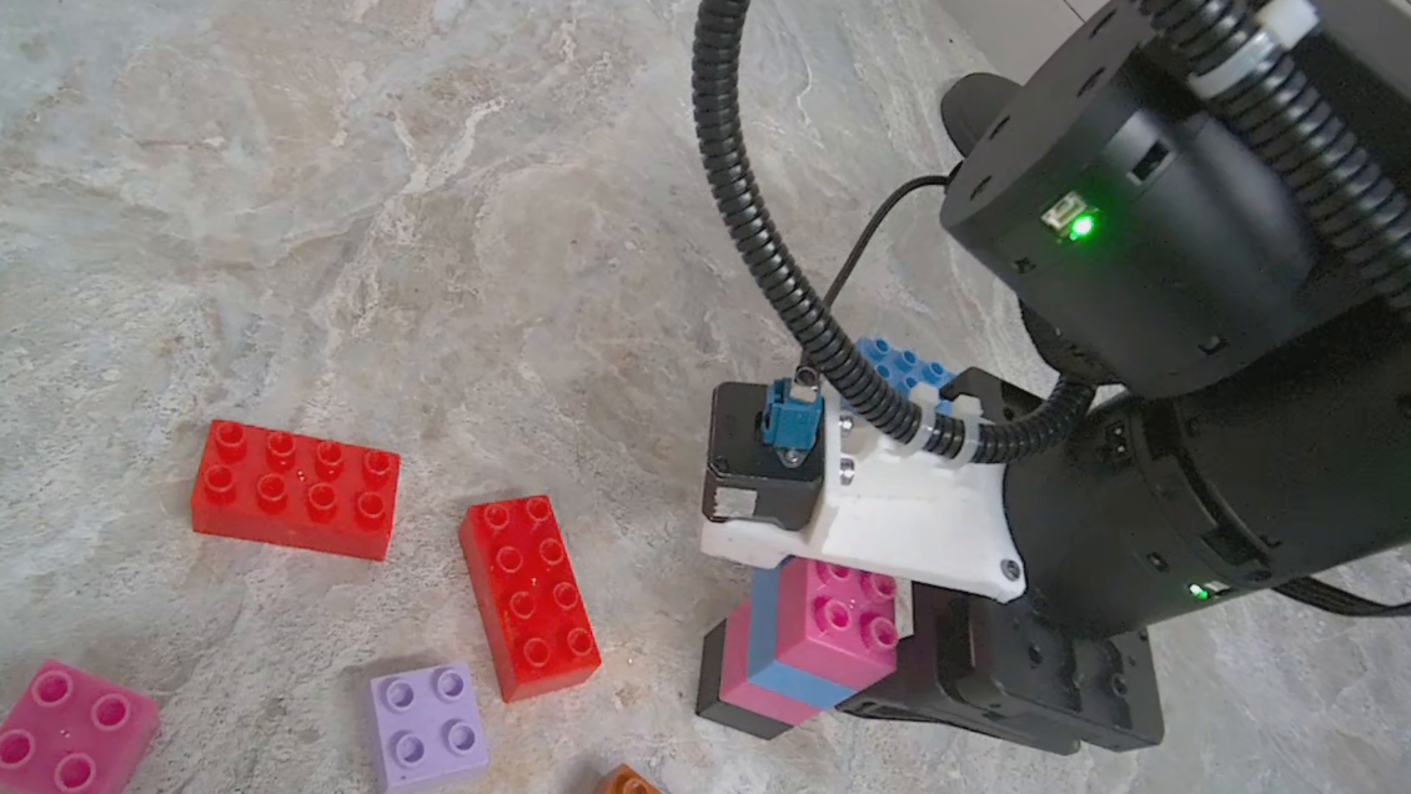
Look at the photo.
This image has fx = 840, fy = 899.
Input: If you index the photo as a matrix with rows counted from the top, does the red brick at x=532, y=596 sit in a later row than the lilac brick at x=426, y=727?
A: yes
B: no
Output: B
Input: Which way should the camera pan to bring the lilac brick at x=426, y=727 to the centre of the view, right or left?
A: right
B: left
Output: B
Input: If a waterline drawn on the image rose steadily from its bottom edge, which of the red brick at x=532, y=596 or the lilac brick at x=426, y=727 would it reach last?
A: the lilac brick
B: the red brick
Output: B
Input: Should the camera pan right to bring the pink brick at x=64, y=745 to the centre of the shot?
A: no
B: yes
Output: A
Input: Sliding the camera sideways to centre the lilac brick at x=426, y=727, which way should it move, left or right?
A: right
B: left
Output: B
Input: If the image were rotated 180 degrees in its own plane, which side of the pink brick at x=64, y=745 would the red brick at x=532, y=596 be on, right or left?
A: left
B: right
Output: A
